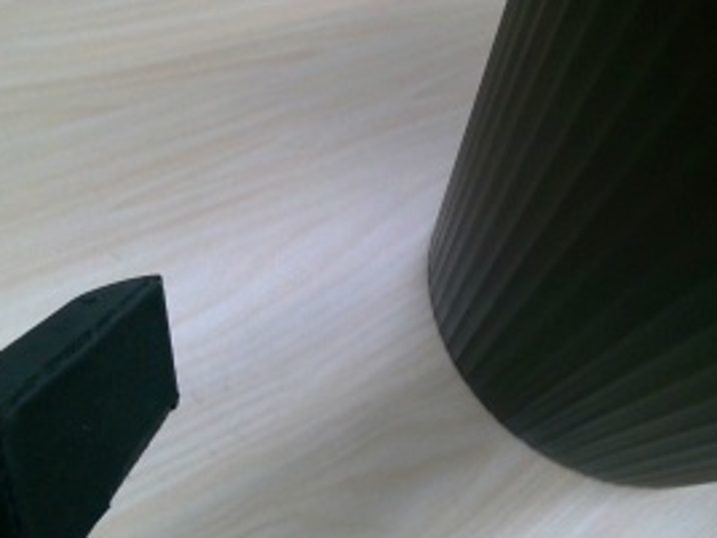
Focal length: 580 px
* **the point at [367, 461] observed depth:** 24.2 cm
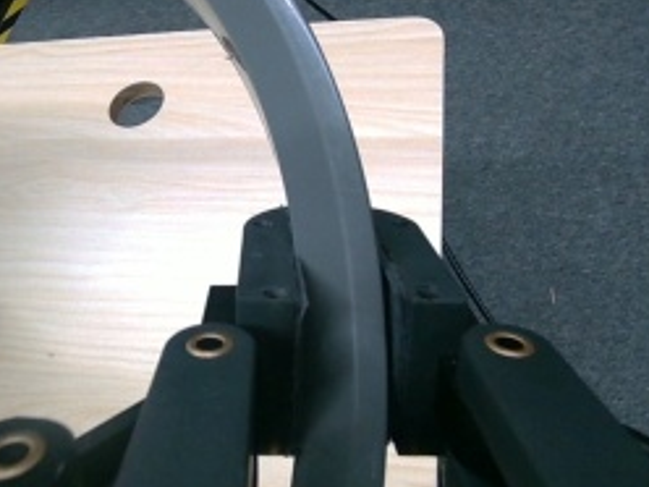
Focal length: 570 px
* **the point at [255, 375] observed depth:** 6.7 cm
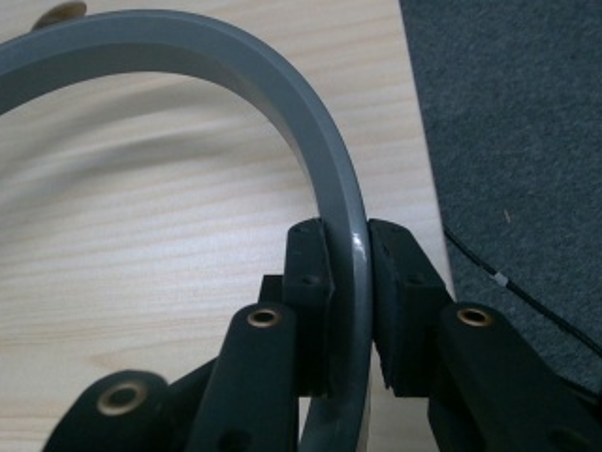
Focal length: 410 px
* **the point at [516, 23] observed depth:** 102.8 cm
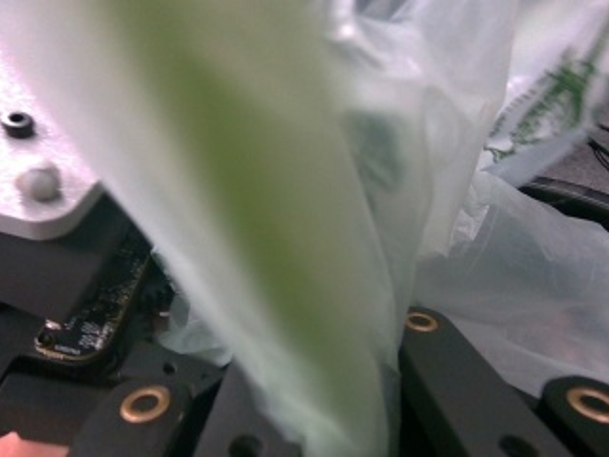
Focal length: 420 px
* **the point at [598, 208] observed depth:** 17.8 cm
